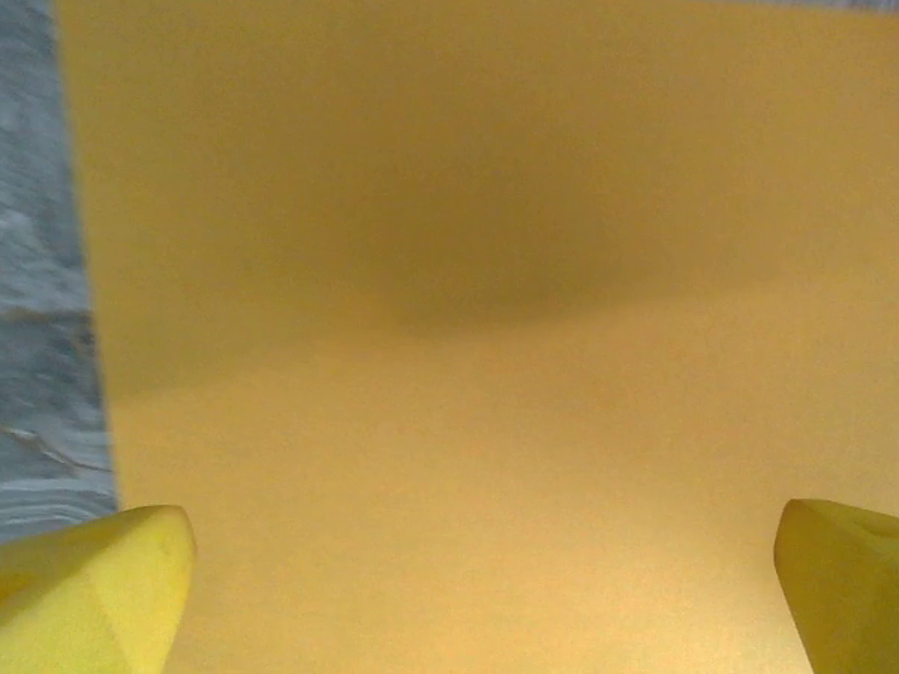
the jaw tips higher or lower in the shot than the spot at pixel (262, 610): higher
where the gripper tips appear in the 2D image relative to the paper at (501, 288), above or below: below
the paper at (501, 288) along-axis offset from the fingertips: 48 mm
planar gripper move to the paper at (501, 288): right by 4 mm / up by 22 mm
